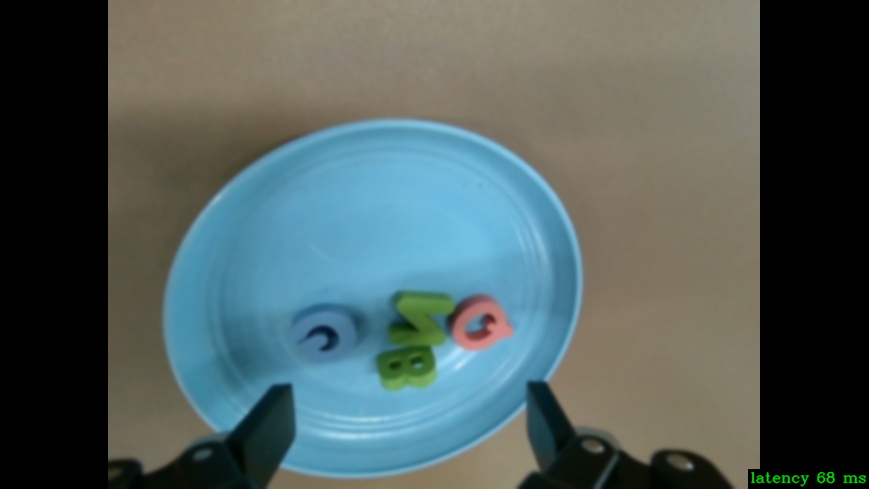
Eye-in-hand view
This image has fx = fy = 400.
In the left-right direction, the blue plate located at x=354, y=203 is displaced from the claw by 27 millimetres left.
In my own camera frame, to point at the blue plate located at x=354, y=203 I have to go up.
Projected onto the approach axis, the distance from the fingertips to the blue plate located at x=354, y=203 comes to 30 millimetres.
